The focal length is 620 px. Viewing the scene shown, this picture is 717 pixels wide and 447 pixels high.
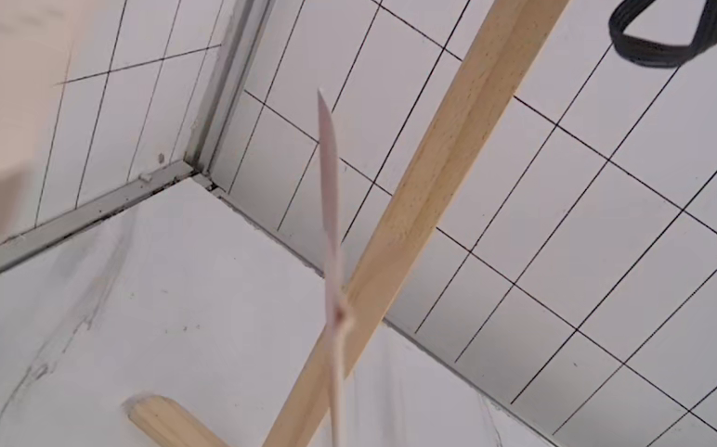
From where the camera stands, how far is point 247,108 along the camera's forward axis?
2.422 ft

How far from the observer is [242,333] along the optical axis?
0.573 meters

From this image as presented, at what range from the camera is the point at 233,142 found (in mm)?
763

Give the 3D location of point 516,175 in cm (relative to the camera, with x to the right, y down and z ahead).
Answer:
(16.0, -4.5, 64.6)

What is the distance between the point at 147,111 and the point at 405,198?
0.391 meters

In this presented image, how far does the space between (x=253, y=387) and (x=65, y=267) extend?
0.622 ft

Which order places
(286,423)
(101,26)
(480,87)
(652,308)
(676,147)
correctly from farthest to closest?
(652,308)
(676,147)
(101,26)
(286,423)
(480,87)

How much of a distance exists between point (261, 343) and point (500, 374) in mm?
307

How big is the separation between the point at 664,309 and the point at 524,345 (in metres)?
0.147

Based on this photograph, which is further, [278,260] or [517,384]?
[517,384]

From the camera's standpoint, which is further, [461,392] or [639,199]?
[461,392]

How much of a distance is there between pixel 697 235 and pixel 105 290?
21.30 inches

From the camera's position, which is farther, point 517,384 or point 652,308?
point 517,384

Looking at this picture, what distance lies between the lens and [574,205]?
635mm

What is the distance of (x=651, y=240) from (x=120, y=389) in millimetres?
499

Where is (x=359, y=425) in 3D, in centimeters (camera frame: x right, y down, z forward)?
(0.1, 17.0, 55.6)

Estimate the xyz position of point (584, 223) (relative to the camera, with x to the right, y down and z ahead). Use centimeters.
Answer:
(22.4, 0.0, 63.7)

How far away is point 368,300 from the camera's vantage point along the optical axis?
341 mm

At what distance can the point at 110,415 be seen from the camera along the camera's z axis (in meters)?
0.448

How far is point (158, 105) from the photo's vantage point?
24.49 inches

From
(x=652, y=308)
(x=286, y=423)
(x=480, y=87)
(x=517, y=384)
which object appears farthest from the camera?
(x=517, y=384)

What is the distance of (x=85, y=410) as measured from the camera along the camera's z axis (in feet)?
1.450

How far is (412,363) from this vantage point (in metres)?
0.656
